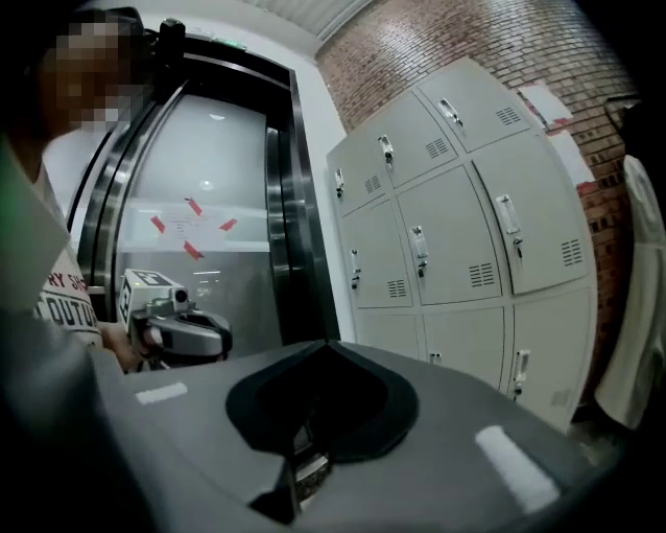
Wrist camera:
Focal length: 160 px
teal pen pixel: no teal pen in this image
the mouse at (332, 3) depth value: not in this picture
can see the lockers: yes
